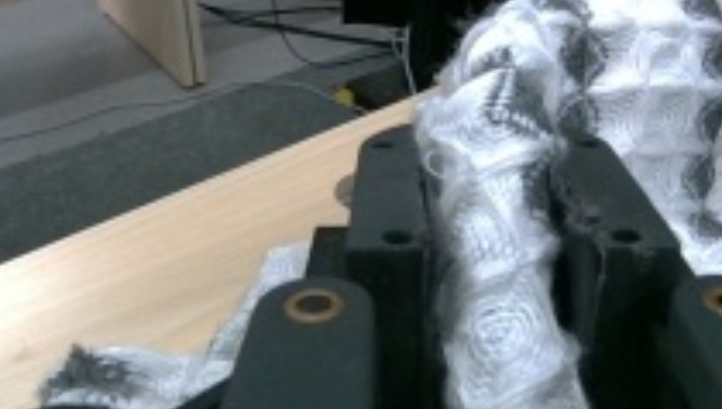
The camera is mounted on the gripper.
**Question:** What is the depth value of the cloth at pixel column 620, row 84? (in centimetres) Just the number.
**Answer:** 11.2

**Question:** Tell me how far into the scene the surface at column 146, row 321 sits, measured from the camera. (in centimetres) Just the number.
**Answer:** 47.5

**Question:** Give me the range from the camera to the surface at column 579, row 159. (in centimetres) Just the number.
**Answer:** 9.3

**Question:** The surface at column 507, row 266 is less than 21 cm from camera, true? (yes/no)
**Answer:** Yes.

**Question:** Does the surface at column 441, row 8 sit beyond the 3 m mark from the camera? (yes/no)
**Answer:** No.

